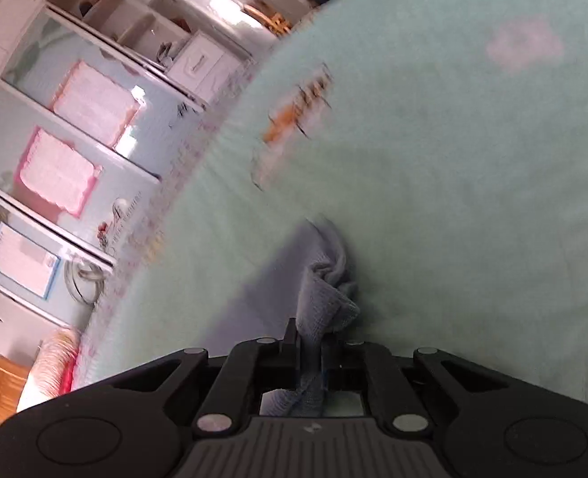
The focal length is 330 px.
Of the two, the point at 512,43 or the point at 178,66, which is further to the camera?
the point at 178,66

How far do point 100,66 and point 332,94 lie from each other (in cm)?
224.3

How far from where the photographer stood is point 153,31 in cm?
203.9

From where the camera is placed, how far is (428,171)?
14.1cm

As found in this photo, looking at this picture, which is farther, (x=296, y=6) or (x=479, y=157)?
(x=296, y=6)

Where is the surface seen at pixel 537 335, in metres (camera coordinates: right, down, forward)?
(0.069, 0.027, 0.073)

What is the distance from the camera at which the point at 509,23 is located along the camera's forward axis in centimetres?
13.4

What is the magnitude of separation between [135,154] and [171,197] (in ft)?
5.084

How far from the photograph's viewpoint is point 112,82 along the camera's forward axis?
181.4 cm

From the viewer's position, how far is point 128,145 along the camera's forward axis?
2000 mm

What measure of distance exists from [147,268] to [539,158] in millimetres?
627

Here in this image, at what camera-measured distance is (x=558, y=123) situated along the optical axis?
93 mm

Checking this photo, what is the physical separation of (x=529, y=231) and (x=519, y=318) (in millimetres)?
30

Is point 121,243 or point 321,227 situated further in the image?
point 121,243

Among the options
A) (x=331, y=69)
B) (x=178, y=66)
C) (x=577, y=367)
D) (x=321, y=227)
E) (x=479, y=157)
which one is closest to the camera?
(x=577, y=367)

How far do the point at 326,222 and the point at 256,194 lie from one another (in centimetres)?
12.9

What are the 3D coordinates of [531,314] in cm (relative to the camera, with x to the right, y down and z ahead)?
(7.0, 2.2, 7.8)

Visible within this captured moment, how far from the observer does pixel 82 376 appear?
870mm

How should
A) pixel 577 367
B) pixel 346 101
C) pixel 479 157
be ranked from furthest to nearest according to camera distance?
1. pixel 346 101
2. pixel 479 157
3. pixel 577 367

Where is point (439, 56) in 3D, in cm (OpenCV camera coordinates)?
(9.1, -11.7, 17.5)

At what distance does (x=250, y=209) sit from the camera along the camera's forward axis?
29.2 cm

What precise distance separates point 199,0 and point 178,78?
1.981 metres

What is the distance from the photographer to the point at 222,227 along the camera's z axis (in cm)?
32.9
